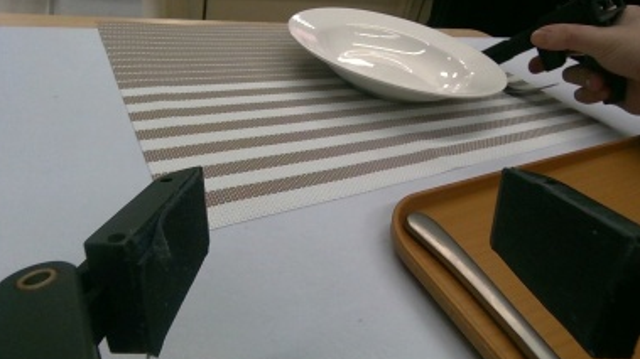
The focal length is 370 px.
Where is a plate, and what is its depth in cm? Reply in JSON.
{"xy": [395, 58], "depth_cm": 40.7}
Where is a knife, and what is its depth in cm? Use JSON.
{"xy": [428, 231], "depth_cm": 19.1}
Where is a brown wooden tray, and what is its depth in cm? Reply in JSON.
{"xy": [617, 172], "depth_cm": 30.2}
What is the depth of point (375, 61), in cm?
38.8
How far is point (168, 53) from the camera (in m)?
0.33
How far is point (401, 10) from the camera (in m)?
1.88
